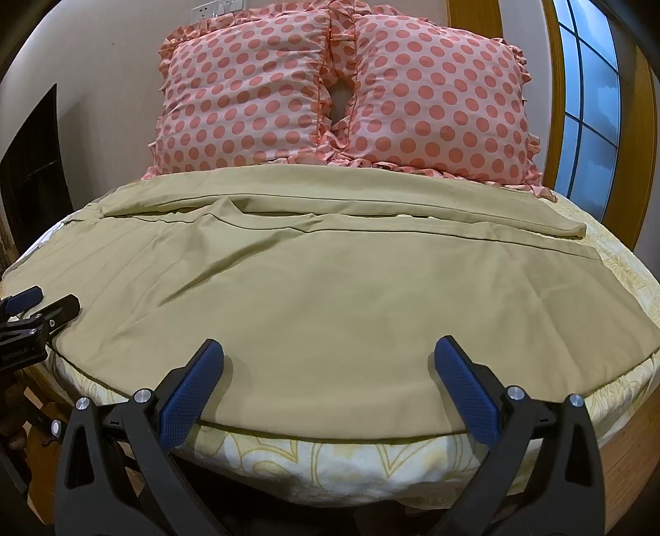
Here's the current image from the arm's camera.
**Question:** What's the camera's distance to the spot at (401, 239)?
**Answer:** 203 millimeters

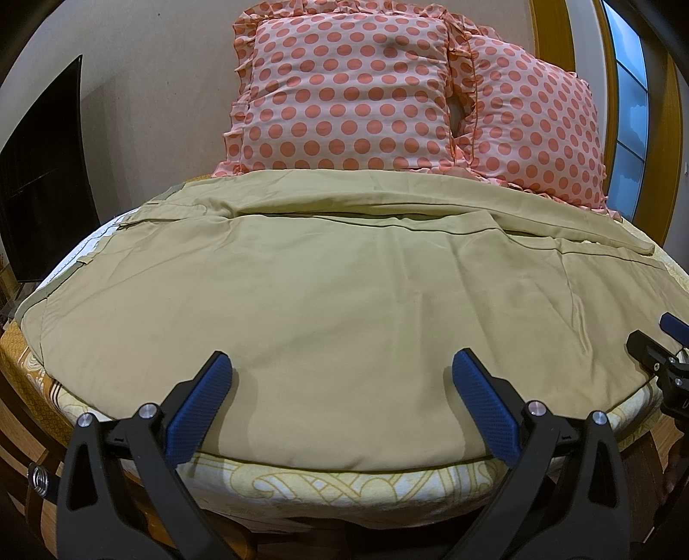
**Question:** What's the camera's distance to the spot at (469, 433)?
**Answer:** 83 millimeters

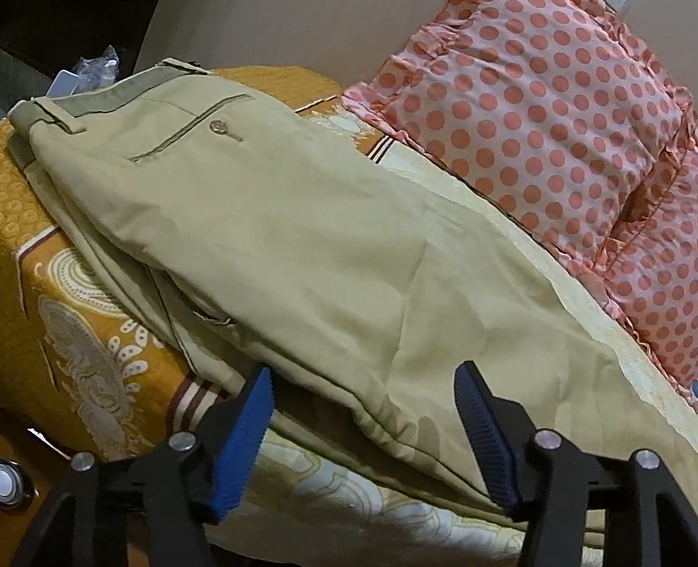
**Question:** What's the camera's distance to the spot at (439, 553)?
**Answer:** 128 millimeters

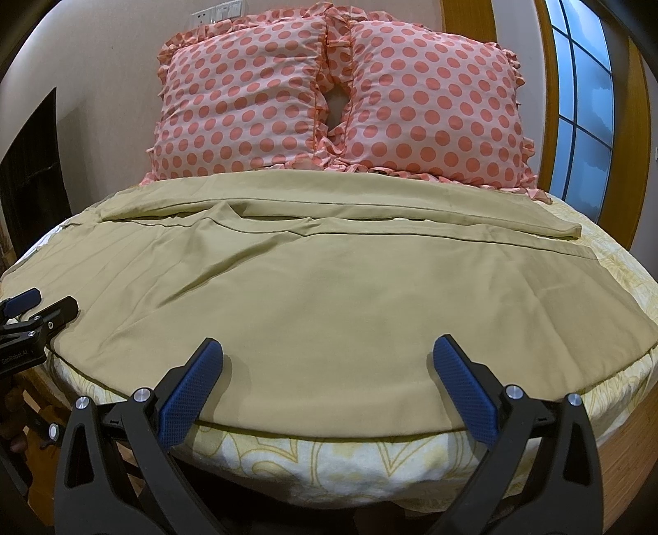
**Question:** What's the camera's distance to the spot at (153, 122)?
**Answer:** 537 millimeters

